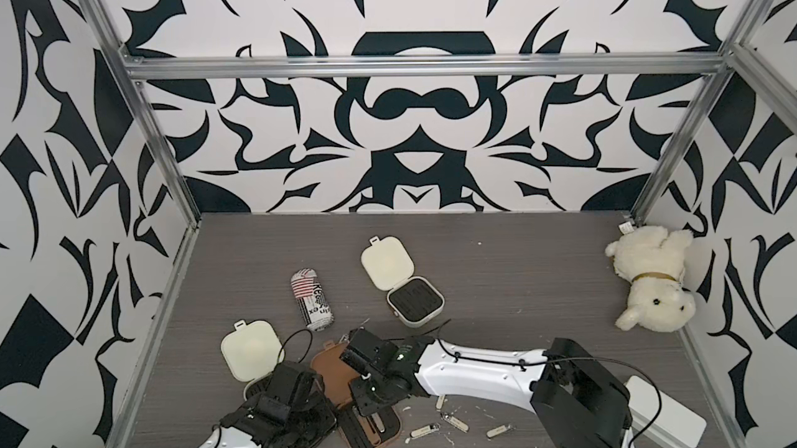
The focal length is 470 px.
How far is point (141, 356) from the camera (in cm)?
103.5
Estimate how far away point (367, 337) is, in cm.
72.1
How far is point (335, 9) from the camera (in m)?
0.874
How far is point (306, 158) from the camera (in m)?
1.140
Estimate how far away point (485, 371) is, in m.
0.575
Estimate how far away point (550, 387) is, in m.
0.507
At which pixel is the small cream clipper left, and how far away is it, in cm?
(426, 430), 87.7 cm
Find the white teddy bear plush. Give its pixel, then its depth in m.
(652, 259), 1.030 m
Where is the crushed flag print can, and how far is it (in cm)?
(318, 312), 100.0 cm
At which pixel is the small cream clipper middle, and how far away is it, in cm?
(463, 425), 88.0 cm
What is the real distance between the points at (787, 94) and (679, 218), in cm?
36.9
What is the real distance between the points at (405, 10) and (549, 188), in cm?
57.9
